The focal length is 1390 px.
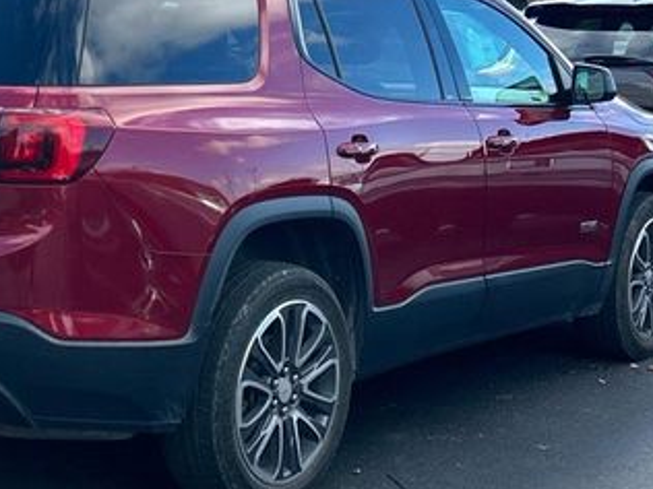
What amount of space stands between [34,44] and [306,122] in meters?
1.05

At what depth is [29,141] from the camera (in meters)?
3.86

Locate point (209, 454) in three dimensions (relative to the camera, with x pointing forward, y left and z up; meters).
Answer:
(4.38, 0.37, -0.66)

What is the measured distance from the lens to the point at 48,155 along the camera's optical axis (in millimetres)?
3869

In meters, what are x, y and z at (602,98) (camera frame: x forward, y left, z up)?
(6.43, -1.24, 0.66)

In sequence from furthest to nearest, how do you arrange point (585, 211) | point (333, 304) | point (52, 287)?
point (585, 211)
point (333, 304)
point (52, 287)

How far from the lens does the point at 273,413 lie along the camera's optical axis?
183 inches

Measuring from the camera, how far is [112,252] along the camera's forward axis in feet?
13.1

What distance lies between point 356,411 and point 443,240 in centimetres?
100

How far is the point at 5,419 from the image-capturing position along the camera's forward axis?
4028 mm

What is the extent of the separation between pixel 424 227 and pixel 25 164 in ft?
6.06

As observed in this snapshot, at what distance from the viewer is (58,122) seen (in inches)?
153

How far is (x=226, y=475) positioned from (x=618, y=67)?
537 centimetres

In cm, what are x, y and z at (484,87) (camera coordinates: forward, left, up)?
(580, -65, 65)

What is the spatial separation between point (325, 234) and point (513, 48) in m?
1.70

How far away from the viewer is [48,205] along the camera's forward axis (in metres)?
3.88

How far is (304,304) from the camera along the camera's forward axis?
15.4 feet

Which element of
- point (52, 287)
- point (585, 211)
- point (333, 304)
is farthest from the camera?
point (585, 211)

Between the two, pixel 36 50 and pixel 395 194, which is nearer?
pixel 36 50

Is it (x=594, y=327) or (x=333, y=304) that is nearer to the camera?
(x=333, y=304)

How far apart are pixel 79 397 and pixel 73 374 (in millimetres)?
84

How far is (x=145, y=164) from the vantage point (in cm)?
404
